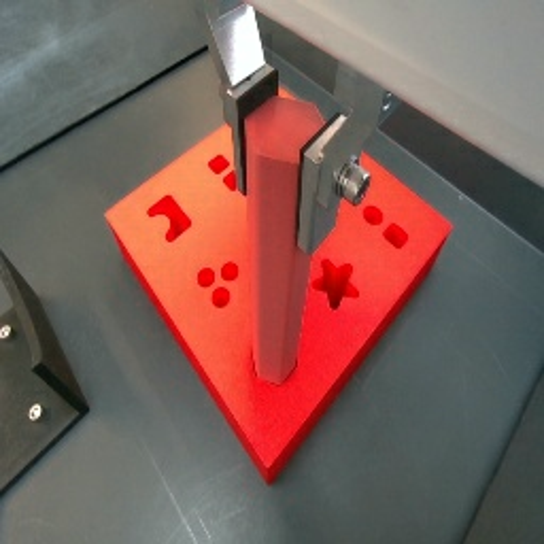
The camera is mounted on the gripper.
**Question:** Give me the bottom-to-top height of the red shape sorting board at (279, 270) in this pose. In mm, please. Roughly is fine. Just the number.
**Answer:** 194

